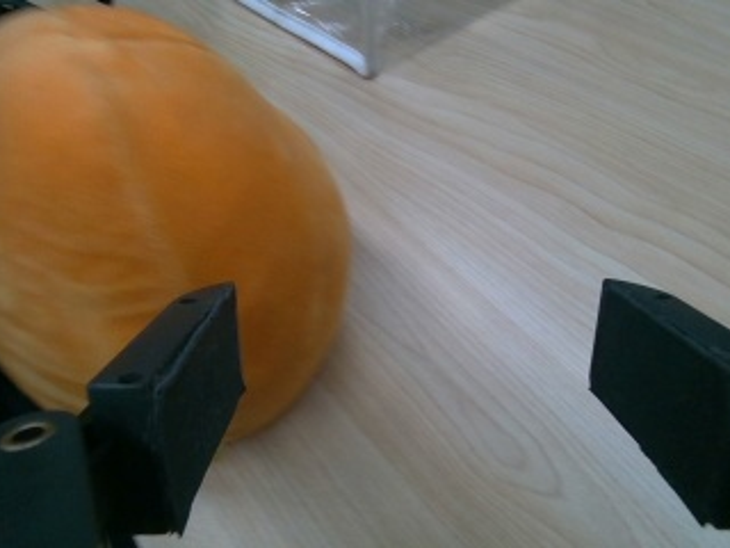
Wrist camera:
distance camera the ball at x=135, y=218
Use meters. 0.122 m
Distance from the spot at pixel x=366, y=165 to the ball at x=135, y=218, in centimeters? 16.2 cm
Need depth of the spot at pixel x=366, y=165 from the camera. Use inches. 10.5 in
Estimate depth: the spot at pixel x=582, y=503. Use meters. 0.162 m
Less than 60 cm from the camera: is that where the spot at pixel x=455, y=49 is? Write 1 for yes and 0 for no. 1
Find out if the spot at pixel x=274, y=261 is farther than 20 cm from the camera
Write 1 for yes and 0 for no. 0
